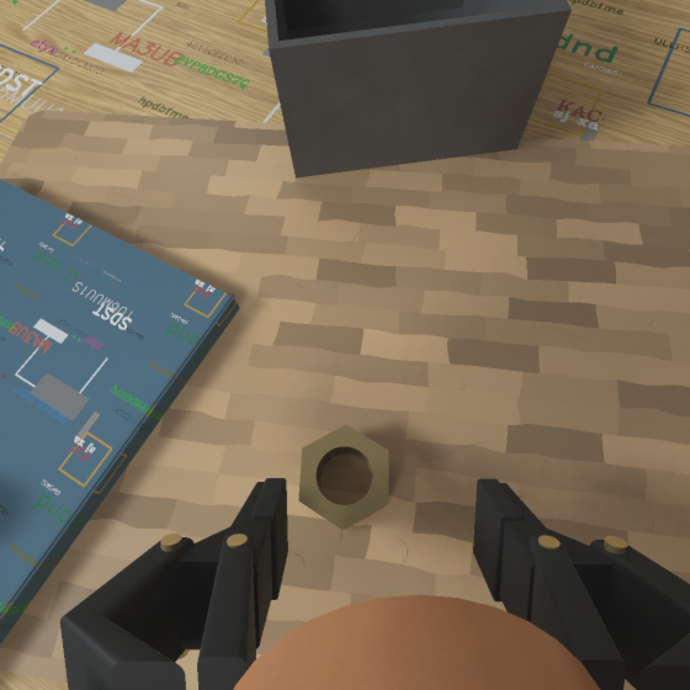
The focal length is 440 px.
- What is the distance between the camera and the bin at (407, 77), in cm? Digits only.
= 19.0
- What depth does the camera see the nut at (323, 456) at, in cm? Digits only.
= 16.4
- Relative to the camera, is point (238, 351) nearer than point (673, 46)?
= Yes
- Along the viewing direction, how far away is point (686, 314), in cm? Digits only.
= 19.6
- From the camera's point of view, which is nearer: point (622, 160) or point (535, 495)?
= point (535, 495)
- the camera and point (438, 392) more than 50 centimeters apart?
= No
- Point (630, 467) is how far from the camera, in cm? Digits only.
= 17.3
- Can you estimate how far the bin at (407, 77) is from the nut at (323, 456), in cm? Digits only.
= 16.2
